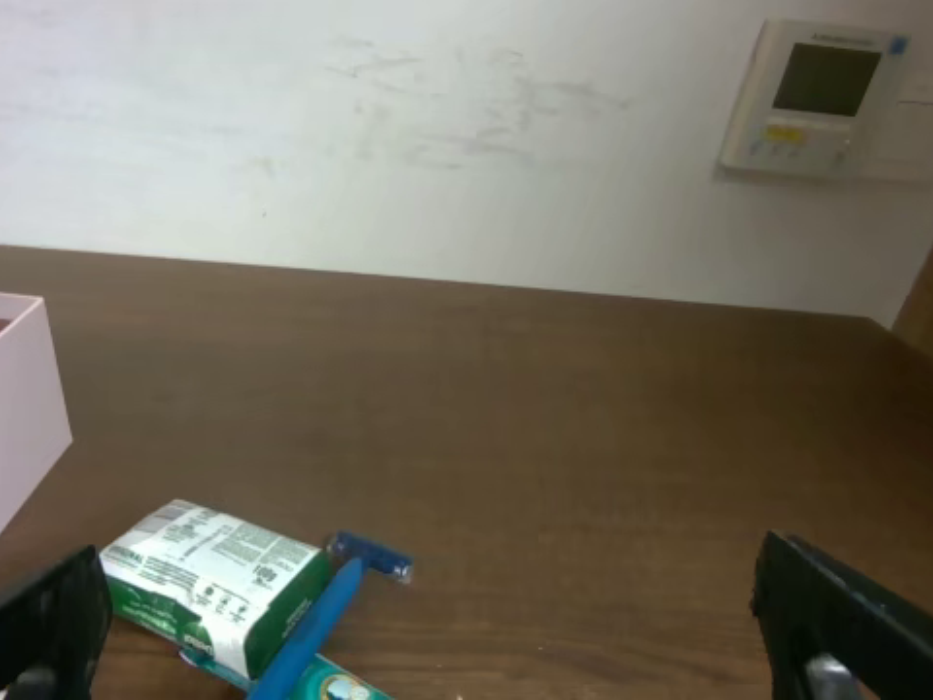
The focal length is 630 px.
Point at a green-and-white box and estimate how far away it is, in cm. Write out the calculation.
Position in the image: (216, 582)
Edge pixels: (176, 643), (238, 520)
Size in pixels = √((238 - 176)² + (643 - 520)²) = 138 px
Physical size ≈ 5.4 cm
Distance from the camera = focal length × physical size / size in pixels = 630 × 5.4 / 138 = 24.7 cm
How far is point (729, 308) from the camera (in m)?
0.66
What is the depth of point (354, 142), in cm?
56.4
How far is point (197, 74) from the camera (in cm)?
53.0
